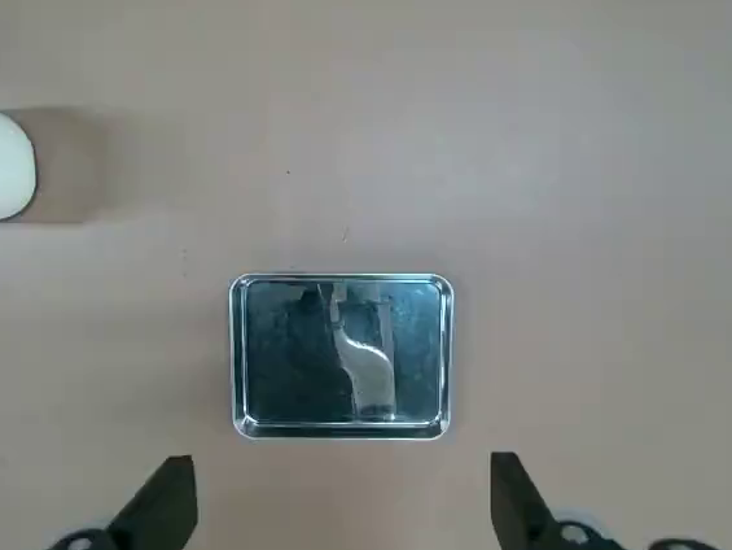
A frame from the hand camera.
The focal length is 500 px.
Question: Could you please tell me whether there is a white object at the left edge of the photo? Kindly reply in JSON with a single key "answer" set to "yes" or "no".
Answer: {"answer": "yes"}

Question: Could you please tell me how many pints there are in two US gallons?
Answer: 16 pints

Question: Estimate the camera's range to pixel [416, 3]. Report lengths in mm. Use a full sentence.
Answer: The camera sees pixel [416, 3] at a depth of 579 mm.

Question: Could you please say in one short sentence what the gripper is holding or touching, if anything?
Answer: The gripper doesn't appear to be holding or touching anything.

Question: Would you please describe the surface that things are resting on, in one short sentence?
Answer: Things are resting on a plain, flat, beige surface.

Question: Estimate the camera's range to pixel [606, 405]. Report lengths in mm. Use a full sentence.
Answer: In this image, the depth of pixel [606, 405] is roughly 620 mm.

